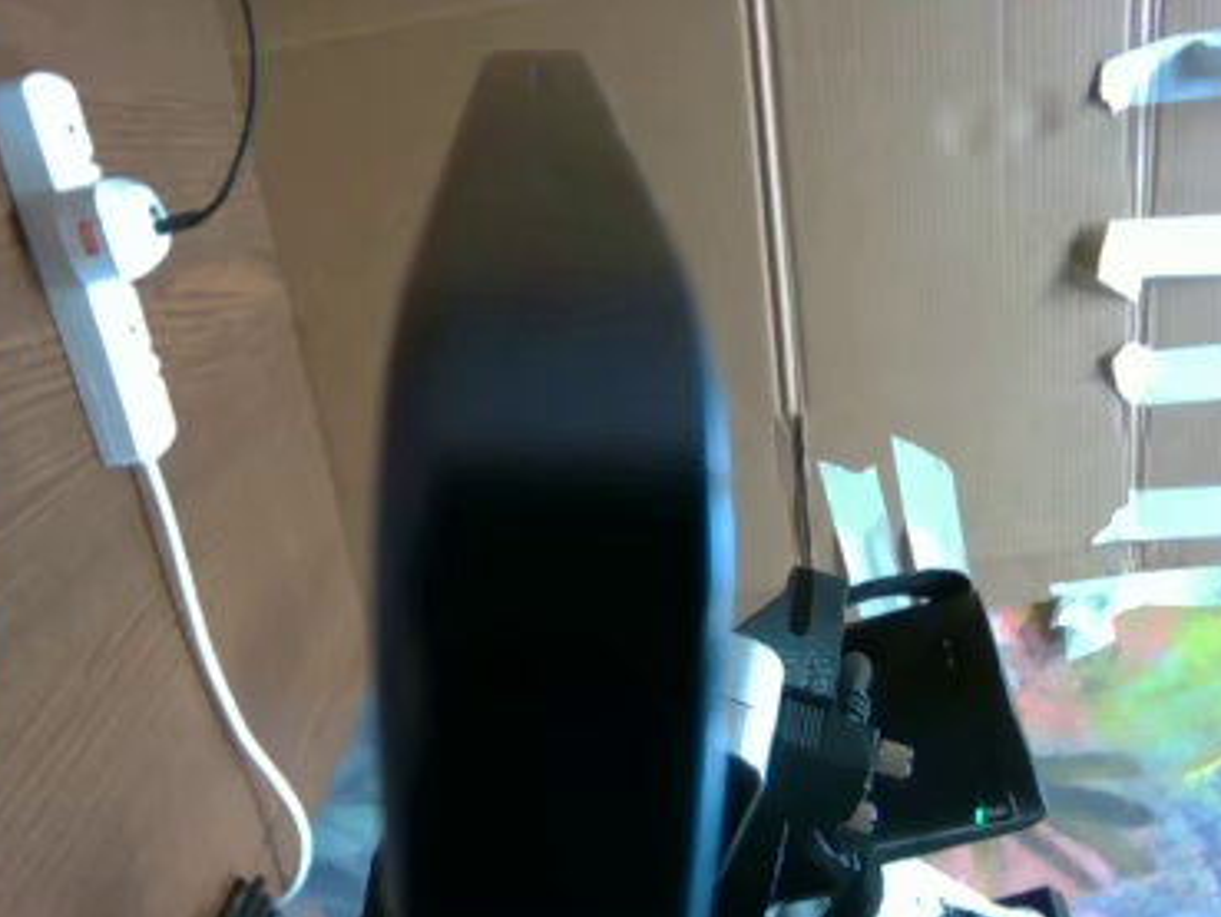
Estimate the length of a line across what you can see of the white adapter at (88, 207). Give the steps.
Physical size ≈ 20.2 cm
Edge pixels: (44, 74), (168, 445)
Size in pixels = sqrt((168 - 44)^2 + (445 - 74)^2) = 391 px
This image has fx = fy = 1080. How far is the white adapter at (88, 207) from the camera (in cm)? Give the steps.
Distance = focal length * physical size / size in pixels = 1080 * 20.2 / 391 = 55.8 cm
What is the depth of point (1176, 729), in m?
1.095
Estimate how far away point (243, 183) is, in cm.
88.3
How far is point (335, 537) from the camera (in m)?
0.999
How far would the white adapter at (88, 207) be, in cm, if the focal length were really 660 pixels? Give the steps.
Distance = focal length * physical size / size in pixels = 660 * 20.2 / 391 = 34.1 cm
